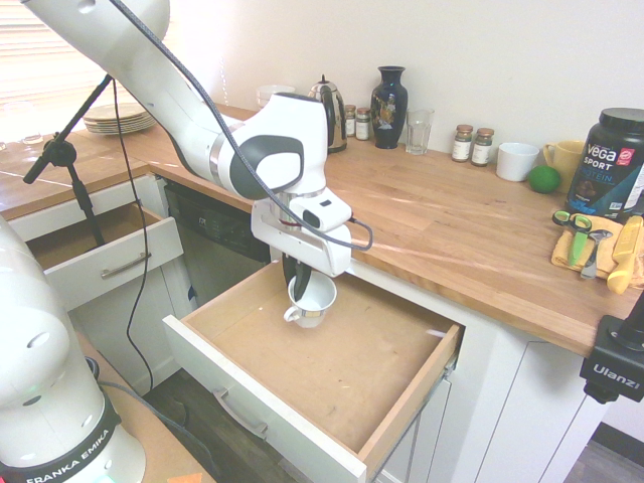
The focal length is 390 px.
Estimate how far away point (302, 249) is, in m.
0.630
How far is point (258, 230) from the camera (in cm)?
69.3
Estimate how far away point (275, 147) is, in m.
0.486
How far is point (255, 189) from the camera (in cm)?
49.6
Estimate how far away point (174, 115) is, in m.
0.509
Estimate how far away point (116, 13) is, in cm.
32.2
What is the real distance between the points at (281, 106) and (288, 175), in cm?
9.1
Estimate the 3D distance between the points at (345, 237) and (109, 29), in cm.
37.8
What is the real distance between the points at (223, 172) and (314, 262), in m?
0.207
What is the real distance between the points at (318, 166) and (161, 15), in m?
0.274
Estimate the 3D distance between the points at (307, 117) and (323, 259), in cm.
21.0
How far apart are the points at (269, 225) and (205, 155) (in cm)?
18.6
